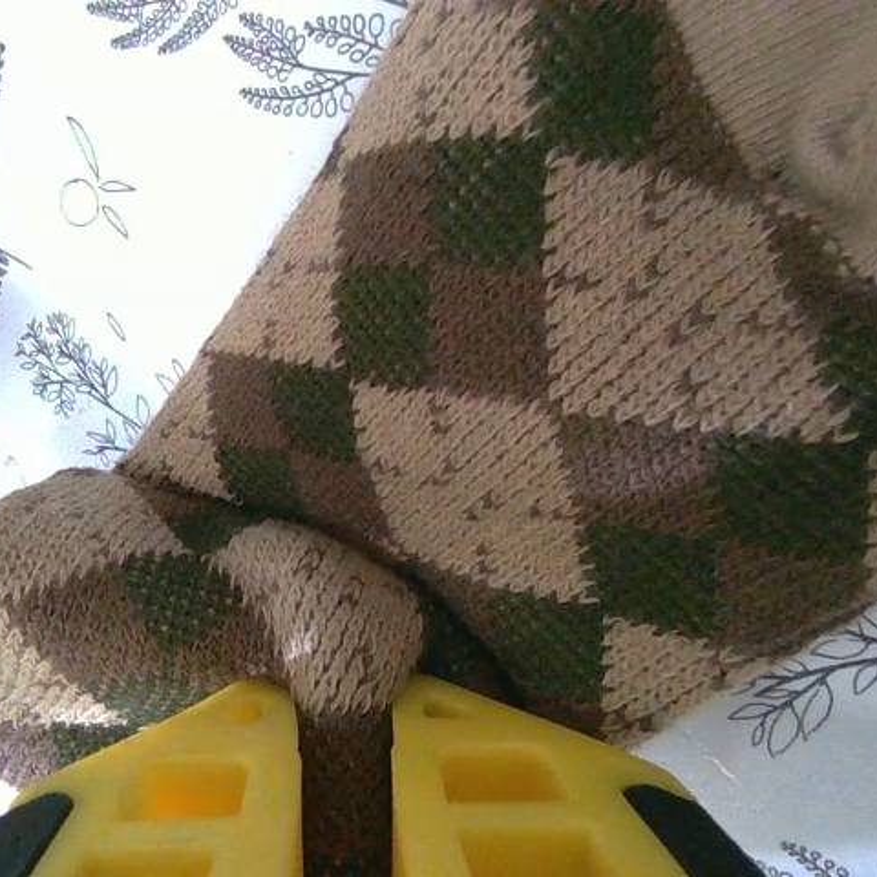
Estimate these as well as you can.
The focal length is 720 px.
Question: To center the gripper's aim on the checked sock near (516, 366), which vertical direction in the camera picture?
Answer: Up.

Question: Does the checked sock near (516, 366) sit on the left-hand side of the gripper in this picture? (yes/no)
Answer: No.

